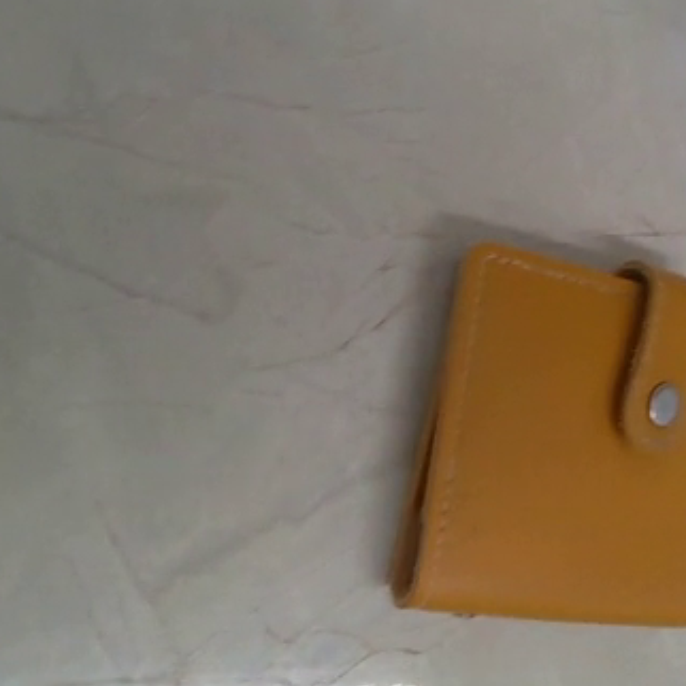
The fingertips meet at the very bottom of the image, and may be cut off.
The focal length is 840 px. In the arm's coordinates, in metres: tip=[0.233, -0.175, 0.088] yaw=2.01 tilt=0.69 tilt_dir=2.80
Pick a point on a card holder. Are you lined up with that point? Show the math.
Card holder: at (597, 467)
Spot straight below the gripper: (192, 534)
Gap right in the image ~ 0.085 m
Gap up in the image ~ 0.007 m
Image right, in the arm's axes = (cos(yaw), sin(yaw)) = (cos(2.01), sin(2.01)) = (-0.425, 0.905)
Image up, in the arm's axes = (-sin(yaw), cos(yaw)) = (-0.905, -0.425)
Move = gap right * image right + gap up * image up = 0.085 * (-0.425, 0.905) + 0.007 * (-0.905, -0.425) = (-0.042, 0.074) m
Target = tip + move = (0.233, -0.175) + (-0.042, 0.074) = (0.191, -0.101) m
Length of the move = sqrt((-0.042)**2 + 0.074**2) = 0.085 m
Lined up (within 0.02 m)? 0.085 >= 0.02, so no
